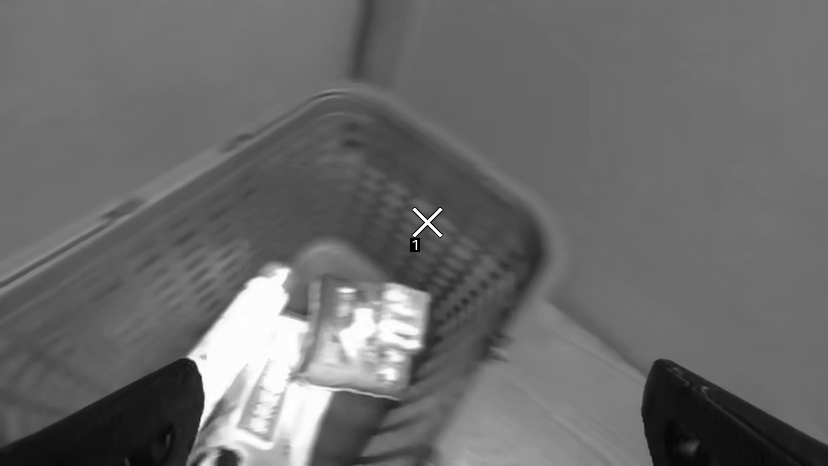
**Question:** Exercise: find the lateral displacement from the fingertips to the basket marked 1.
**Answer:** 1.3 cm right

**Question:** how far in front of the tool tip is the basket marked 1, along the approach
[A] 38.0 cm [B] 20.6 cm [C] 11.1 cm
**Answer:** [A]

